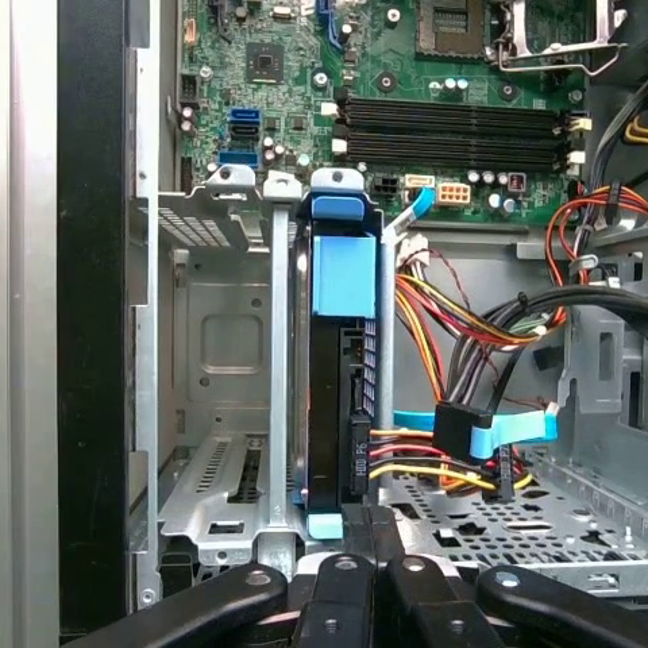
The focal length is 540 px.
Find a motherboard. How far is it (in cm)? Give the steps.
Pixel: (384, 88)
Endpoints: (179, 105), (577, 114)
Size in pixels = sqrt((577 - 179)^2 + (114 - 105)^2) = 398 px
True size ≈ 23.9 cm
Depth = focal length * true size / size in pixels = 540 * 23.9 / 398 = 32.4 cm
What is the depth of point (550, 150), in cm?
32.8
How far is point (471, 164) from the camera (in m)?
0.323
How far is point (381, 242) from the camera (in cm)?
18.6
